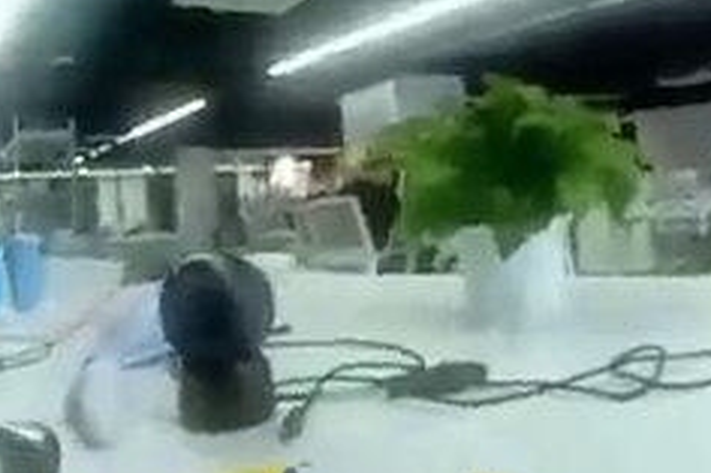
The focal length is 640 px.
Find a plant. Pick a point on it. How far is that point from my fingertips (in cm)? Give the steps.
Where the fingertips would meet: at (463, 439), depth: about 12.8 cm
Plant: at (513, 161), depth: about 74.4 cm
Ahead = object depth - fingertip depth = 74.4 - 12.8 = 61.6 cm
Right of the fingertips: about 10.9 cm
Down from the fingertips: about -7.5 cm
Straight-line distance = sqrt(ahead^2 + right^2 + down^2) = sqrt(61.6^2 + 10.9^2 + (-7.5)^2) = 63.0 cm
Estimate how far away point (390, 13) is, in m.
4.549
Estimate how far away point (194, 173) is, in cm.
515.4
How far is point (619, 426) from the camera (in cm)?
40.7
